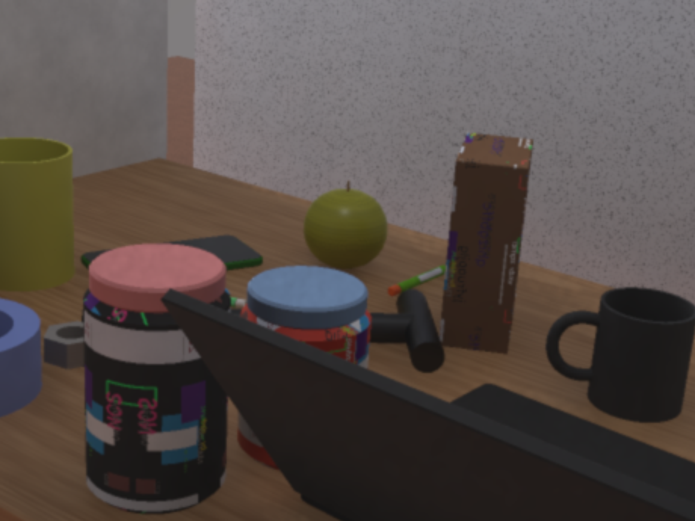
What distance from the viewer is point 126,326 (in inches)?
25.94

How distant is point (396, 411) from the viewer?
51.6cm

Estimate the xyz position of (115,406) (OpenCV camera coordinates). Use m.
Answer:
(-0.132, 0.084, 0.678)

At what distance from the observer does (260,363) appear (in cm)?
57.7

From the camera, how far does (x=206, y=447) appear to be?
0.700m

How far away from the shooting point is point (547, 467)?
463 millimetres

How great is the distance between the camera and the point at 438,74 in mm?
1266

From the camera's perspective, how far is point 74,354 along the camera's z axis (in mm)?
880

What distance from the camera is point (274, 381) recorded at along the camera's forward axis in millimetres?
585

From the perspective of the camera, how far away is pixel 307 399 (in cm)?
57.6
